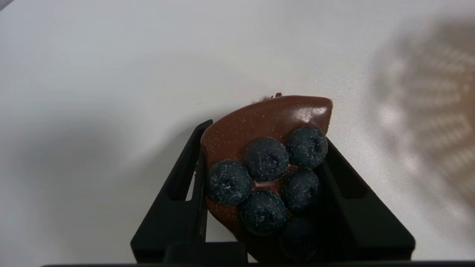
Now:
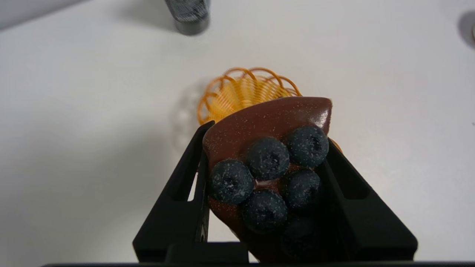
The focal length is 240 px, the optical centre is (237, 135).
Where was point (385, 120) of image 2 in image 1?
out of view
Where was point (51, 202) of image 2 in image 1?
out of view
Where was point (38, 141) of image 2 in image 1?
[113, 240]
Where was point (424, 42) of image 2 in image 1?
out of view
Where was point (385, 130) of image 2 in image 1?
out of view
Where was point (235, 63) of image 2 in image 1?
out of view
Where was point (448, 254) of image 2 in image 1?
out of view
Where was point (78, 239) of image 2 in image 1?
out of view
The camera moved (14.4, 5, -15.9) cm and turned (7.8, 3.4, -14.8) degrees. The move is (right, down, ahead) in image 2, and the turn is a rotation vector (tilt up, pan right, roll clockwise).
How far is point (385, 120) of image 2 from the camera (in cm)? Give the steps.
In image 1: out of view, so can't triangulate
Estimated depth ≈ 32.2 cm
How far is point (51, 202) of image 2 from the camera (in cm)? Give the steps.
In image 1: out of view, so can't triangulate
Estimated depth ≈ 27.2 cm
